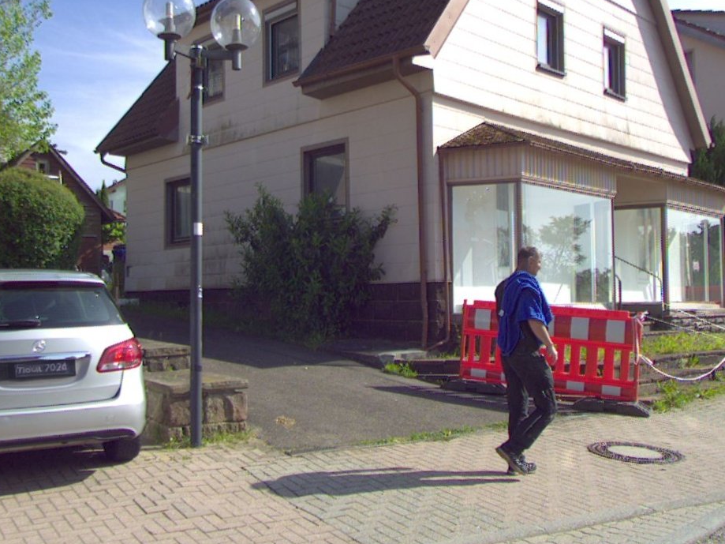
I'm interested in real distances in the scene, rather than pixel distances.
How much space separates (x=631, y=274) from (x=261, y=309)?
7715mm

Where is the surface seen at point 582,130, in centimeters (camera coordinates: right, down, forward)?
(406, -253, 1509)

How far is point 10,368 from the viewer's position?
5.18 m

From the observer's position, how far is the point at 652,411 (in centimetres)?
892

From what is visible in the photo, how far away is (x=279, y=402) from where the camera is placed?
846 cm

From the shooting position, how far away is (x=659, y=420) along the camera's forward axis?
28.3ft

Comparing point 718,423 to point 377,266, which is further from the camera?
point 377,266

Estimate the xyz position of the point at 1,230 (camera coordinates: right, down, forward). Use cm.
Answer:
(-502, -56, 1045)

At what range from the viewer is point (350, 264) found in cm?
1254

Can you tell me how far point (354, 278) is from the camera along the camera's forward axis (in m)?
12.5

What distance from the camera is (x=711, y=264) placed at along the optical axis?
20.2 m

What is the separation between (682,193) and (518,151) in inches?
221

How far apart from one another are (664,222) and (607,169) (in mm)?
4864

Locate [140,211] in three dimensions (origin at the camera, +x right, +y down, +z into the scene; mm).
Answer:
(-5135, -1337, 17656)

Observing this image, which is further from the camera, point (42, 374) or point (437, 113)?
point (437, 113)

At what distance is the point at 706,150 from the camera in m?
20.6

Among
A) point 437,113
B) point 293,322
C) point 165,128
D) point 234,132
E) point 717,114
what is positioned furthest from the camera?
point 717,114

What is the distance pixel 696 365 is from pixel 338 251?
17.2ft

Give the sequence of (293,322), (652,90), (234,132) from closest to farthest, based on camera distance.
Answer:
(293,322) → (234,132) → (652,90)

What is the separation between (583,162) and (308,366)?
573cm

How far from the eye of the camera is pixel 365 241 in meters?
12.3

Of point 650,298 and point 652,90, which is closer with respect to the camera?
point 650,298

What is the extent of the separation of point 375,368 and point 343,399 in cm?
201
